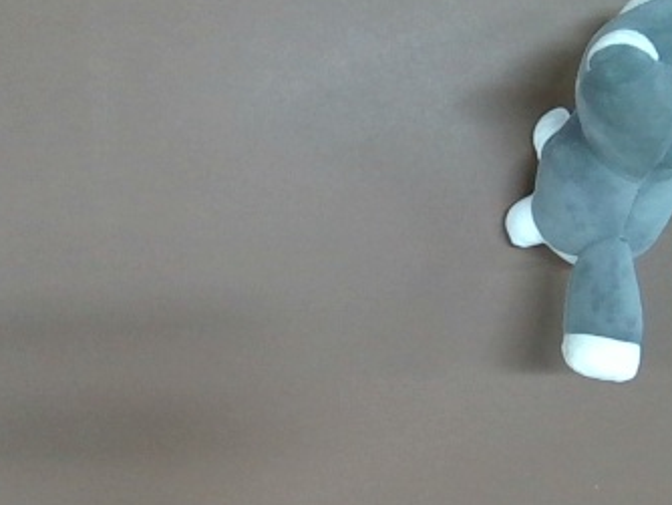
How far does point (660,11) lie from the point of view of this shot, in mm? 518
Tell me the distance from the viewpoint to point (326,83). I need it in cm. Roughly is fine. 63
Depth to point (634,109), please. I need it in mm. 515
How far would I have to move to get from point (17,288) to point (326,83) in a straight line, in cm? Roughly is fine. 31
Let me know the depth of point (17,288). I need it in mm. 627
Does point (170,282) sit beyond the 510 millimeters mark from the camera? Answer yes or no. yes
